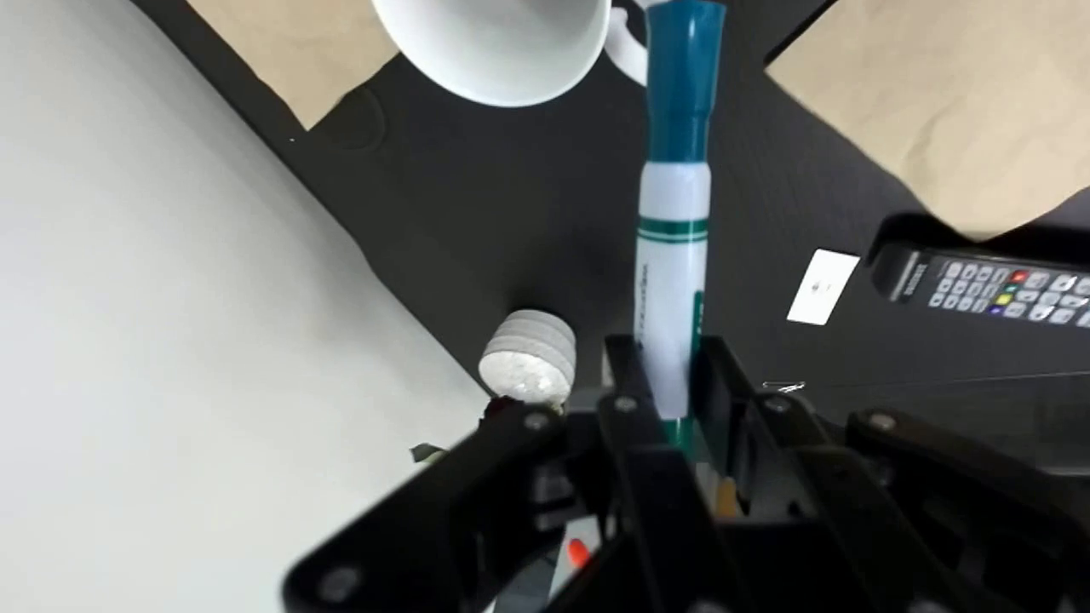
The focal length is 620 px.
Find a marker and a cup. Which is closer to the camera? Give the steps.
Marker: pixel (672, 200), depth ≈ 14.9 cm
Cup: pixel (503, 51), depth ≈ 26.1 cm
Depths: 14.9 < 26.1
Closer: marker
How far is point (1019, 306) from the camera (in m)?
0.38
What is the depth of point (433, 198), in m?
0.45
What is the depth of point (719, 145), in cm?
35.7
